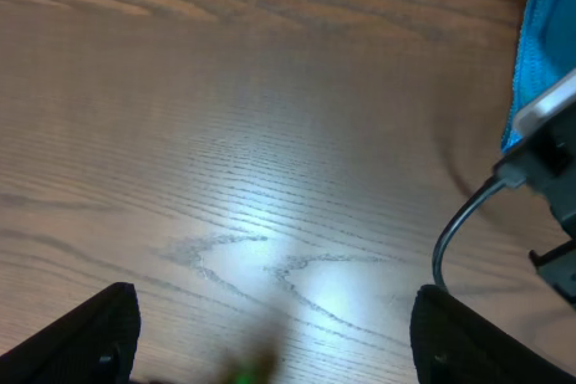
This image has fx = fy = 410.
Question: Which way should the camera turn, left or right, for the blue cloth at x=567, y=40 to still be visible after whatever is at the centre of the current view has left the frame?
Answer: right

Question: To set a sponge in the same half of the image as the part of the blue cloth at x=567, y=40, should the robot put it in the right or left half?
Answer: right

